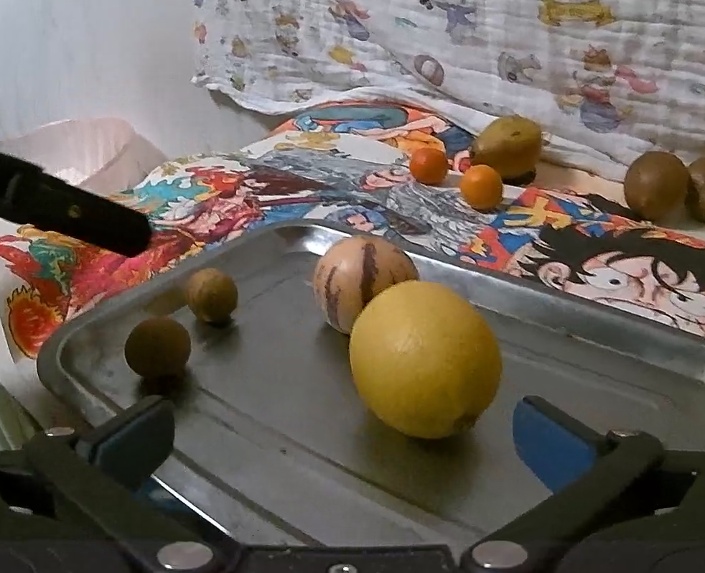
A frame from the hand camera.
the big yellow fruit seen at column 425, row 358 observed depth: 17.6 centimetres
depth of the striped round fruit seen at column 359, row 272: 24.3 centimetres
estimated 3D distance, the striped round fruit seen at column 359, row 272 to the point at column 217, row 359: 8.0 centimetres
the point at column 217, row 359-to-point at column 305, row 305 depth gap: 4.0 centimetres
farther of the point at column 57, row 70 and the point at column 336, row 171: the point at column 57, row 70
